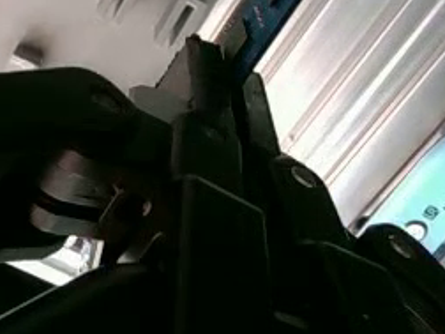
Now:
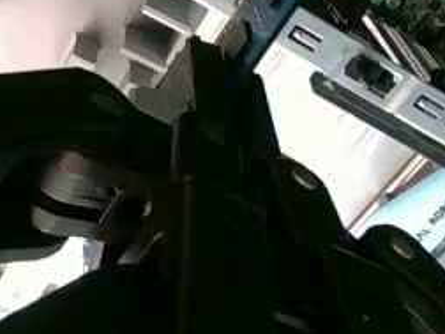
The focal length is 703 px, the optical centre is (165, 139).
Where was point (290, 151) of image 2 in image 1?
[348, 76]
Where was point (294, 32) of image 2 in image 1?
out of view
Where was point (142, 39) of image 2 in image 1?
out of view
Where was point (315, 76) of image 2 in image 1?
out of view
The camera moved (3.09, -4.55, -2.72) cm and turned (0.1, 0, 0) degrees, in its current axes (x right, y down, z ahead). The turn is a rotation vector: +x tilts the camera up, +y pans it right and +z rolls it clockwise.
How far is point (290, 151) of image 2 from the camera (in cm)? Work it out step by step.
Match in image 1: (348, 76)
Lens distortion: small
With the camera's turn undone = (348, 76) rotated by (-0.1, 0, 0) degrees = (348, 77)
Parallax in y = 77 − 151 = -74 px
Pixels from centre = 77 − 139 = -62 px
Depth = (focal length × move down − pixels from centre × move ahead) ÷ parallax = (703 × (-4.55) − (-62) × (-2.72)) ÷ (-74) = (-3198.65 − 168.64) ÷ (-74) = -3367.29 ÷ (-74) = 45.5 cm
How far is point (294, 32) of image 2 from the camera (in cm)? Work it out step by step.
Match in image 1: out of view, so can't triangulate
Estimated depth ≈ 23.6 cm
